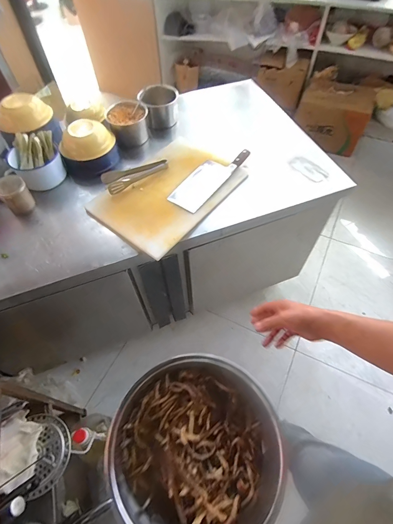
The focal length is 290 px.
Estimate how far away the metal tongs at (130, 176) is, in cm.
102.6
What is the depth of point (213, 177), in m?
1.01
